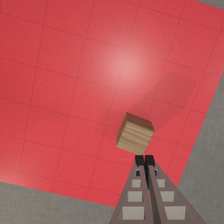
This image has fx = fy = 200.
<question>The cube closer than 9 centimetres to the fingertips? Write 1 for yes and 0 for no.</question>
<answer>1</answer>
